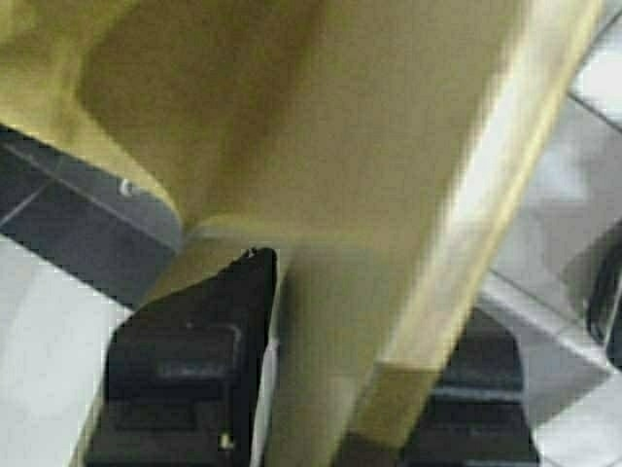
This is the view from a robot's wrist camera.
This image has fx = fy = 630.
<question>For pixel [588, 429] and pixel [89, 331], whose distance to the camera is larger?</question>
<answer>Between pixel [588, 429] and pixel [89, 331], the one lying at greater depth is pixel [588, 429].</answer>
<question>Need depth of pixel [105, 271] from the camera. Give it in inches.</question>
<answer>Pixel [105, 271] is at a depth of 39.6in.</answer>
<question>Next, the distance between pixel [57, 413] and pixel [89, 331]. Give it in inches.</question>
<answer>Measured in 3D, the distance from pixel [57, 413] to pixel [89, 331] is 5.4in.</answer>
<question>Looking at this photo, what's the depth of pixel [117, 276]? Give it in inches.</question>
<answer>Seen from the camera, pixel [117, 276] lies at a depth of 39.9in.</answer>
